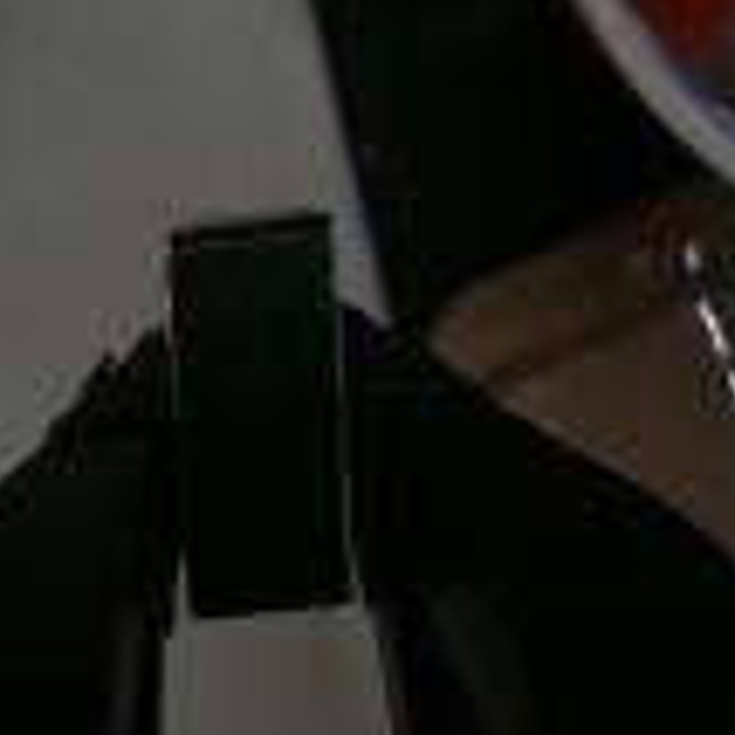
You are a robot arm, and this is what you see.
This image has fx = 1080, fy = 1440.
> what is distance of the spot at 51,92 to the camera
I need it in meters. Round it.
0.23 meters
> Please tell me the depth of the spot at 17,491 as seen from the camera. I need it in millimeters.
97 millimeters
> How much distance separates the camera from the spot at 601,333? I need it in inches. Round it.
9 inches
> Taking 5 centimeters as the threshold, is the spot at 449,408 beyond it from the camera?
yes
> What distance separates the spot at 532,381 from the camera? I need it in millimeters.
230 millimeters
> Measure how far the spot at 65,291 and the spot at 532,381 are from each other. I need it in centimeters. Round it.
10 centimeters
